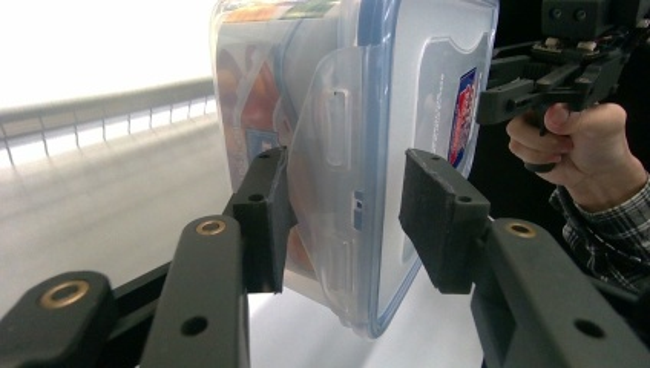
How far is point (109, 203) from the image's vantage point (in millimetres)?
299

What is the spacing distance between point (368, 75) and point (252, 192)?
0.160 ft

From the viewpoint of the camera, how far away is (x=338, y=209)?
0.13 m

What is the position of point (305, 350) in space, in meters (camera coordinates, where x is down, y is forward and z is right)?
(0.154, 0.307, -0.018)

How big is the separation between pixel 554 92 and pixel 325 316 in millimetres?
276

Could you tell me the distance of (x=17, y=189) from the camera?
272mm

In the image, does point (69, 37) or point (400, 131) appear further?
point (69, 37)

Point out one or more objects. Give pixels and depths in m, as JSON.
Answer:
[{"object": "box", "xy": [361, 115], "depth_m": 0.104}]

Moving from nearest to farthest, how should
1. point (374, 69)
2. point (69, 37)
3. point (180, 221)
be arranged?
1. point (374, 69)
2. point (180, 221)
3. point (69, 37)

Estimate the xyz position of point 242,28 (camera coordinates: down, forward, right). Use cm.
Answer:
(-6.1, 12.9, -3.2)

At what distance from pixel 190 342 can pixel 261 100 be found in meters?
0.11

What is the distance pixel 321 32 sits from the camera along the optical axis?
104 millimetres

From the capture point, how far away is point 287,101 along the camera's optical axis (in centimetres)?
12.7

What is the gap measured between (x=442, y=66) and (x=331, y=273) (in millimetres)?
117

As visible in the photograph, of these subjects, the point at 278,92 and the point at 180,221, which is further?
the point at 180,221

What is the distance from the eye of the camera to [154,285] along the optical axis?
7.4 cm

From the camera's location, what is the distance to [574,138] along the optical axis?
0.27 metres

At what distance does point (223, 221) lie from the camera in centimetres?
7.8
